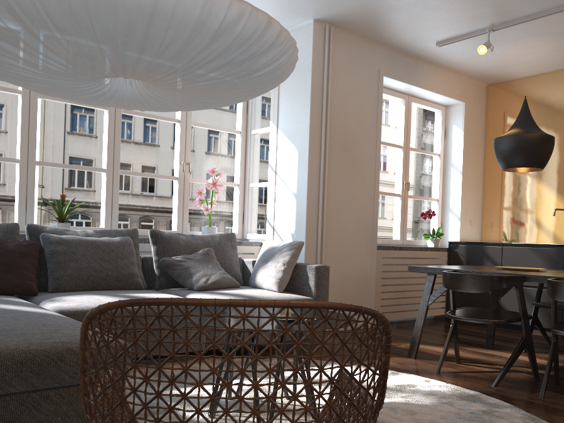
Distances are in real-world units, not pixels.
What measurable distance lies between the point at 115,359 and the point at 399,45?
5088mm

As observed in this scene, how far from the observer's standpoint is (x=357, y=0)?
4.60 meters

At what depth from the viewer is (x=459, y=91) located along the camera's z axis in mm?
6428

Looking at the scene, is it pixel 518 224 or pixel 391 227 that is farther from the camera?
pixel 391 227

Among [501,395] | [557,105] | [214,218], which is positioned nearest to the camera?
[501,395]

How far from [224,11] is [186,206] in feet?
11.4

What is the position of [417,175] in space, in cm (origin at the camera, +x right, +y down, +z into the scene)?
(1259, -333, 5189)

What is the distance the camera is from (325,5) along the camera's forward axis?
186 inches

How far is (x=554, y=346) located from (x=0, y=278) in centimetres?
336

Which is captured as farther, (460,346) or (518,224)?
(518,224)

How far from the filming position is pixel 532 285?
5.47 metres

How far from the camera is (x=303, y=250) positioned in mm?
4910

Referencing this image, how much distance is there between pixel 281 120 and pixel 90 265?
2326mm

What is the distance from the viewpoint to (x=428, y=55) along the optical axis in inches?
229

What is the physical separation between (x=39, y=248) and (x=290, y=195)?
2.24 m

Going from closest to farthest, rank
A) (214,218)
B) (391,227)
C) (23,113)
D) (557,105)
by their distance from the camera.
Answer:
(23,113) → (557,105) → (391,227) → (214,218)

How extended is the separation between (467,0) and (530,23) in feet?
2.61

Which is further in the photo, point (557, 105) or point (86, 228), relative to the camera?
point (557, 105)

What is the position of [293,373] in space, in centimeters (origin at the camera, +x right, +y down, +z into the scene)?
(2, 33, 111)

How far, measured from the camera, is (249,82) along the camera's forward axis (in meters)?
2.34

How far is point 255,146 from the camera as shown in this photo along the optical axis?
32.6 m

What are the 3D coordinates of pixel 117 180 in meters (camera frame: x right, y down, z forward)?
(-1.42, -0.27, 4.80)

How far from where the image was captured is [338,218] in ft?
16.9
